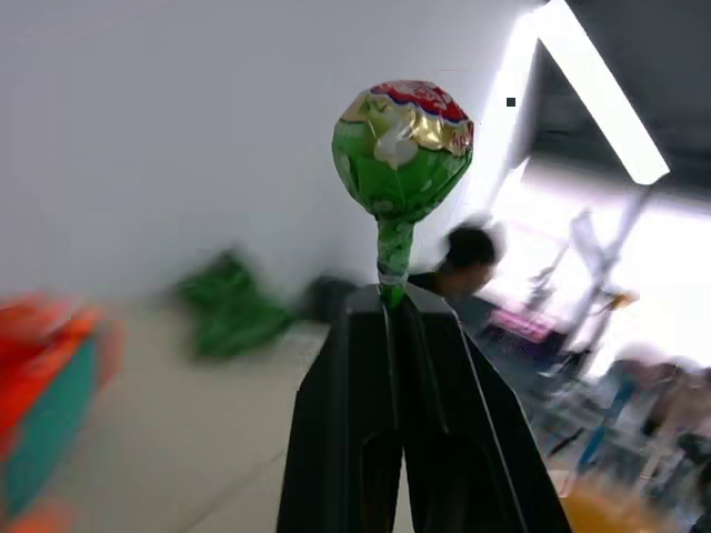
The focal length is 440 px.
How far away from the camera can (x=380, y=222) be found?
8.7cm

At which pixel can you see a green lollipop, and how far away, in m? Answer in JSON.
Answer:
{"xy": [403, 143], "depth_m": 0.079}

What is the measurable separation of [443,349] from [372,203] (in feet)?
0.103

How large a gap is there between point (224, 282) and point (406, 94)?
81.5 cm

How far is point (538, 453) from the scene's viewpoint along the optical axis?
0.063 m

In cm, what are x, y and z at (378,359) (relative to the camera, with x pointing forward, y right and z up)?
(6.7, 0.5, -1.4)

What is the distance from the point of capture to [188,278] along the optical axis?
2.786 ft

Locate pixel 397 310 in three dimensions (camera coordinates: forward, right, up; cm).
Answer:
(8.7, 1.0, -0.8)

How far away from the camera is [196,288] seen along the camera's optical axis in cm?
82.6

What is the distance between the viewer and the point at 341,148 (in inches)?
3.39

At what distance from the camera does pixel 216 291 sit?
828 millimetres

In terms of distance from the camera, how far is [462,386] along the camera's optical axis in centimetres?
6.3

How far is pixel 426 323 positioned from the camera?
0.243 ft
